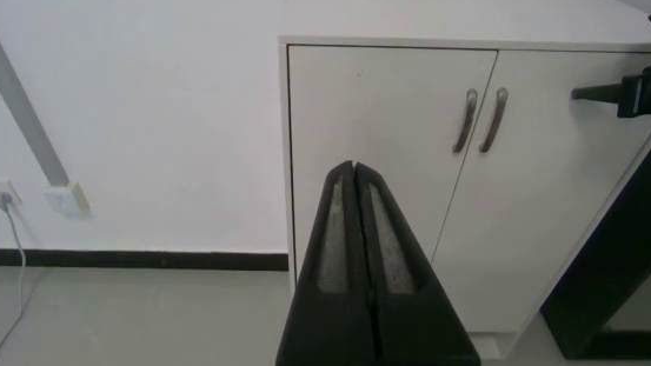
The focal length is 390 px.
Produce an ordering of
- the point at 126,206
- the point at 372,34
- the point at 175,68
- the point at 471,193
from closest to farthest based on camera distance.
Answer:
1. the point at 372,34
2. the point at 471,193
3. the point at 175,68
4. the point at 126,206

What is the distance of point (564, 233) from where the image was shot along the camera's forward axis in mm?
607

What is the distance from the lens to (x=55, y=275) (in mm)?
1006

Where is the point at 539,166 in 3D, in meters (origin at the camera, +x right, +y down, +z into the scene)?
(0.289, -0.022, 0.524)

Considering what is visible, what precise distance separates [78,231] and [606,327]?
123.5 centimetres

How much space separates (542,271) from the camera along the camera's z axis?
2.188ft

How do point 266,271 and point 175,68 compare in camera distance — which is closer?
point 175,68

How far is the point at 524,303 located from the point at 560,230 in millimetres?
196

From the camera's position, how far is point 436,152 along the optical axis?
1.648 ft

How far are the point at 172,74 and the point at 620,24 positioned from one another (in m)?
0.68

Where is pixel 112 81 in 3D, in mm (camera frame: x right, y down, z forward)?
(-394, -187, 715)

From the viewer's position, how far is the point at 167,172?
838 mm

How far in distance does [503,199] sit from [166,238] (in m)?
0.78

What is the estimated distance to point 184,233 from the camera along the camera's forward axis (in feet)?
3.13

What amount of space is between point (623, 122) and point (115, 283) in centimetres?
110.0

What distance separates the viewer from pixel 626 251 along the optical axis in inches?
27.96

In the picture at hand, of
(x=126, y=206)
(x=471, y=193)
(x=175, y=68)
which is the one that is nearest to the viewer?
(x=471, y=193)

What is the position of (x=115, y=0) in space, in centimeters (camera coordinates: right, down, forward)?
(-34.2, -29.7, 63.3)

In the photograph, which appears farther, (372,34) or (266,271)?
(266,271)

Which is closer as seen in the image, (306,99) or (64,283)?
(306,99)

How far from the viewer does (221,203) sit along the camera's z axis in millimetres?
894

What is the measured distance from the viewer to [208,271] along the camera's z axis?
102.3 centimetres

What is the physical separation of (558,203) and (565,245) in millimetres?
104
